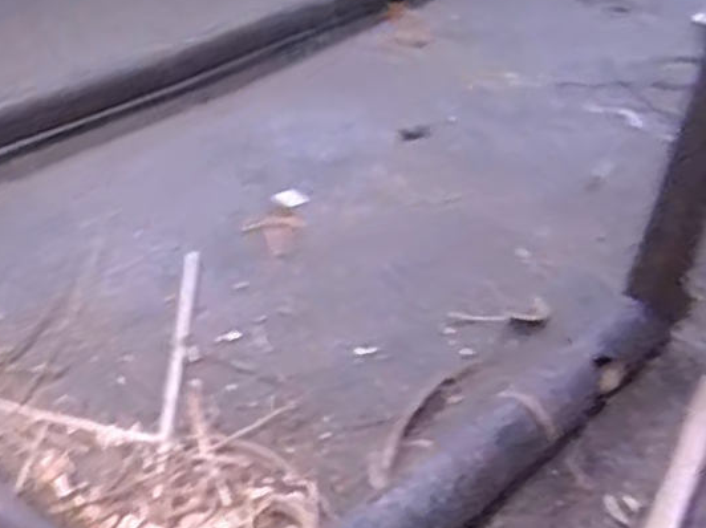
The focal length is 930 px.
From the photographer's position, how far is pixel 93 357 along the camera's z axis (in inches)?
42.33

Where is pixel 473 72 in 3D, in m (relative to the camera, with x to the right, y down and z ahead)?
(0.217, -0.360, 1.894)

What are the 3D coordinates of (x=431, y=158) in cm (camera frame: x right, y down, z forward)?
(12.1, -16.8, 159.7)

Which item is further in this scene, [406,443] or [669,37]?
[669,37]

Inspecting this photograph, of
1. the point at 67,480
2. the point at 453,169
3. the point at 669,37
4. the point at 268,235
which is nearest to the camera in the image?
the point at 67,480

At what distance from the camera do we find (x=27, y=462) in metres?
0.961

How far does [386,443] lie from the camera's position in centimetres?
104.5

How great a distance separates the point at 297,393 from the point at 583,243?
530mm

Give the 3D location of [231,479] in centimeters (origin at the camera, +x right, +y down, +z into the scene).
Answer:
(-12.8, 22.9, 97.2)

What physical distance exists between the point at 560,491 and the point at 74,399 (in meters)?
0.550

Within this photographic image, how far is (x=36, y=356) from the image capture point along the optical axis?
1079 millimetres

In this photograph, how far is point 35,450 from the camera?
0.975 metres

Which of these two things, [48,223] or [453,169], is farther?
[453,169]

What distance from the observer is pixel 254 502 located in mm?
965

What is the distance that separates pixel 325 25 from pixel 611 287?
1.029 metres

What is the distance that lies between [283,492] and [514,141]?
0.918 meters

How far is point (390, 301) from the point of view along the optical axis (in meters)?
1.304

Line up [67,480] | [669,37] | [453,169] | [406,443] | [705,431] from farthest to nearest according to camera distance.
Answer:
1. [669,37]
2. [453,169]
3. [705,431]
4. [406,443]
5. [67,480]

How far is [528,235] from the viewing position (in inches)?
57.88

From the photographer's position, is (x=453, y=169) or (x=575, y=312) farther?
(x=453, y=169)

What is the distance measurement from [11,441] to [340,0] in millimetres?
1363

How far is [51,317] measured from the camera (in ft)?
3.737

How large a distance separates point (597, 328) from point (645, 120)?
2.021ft
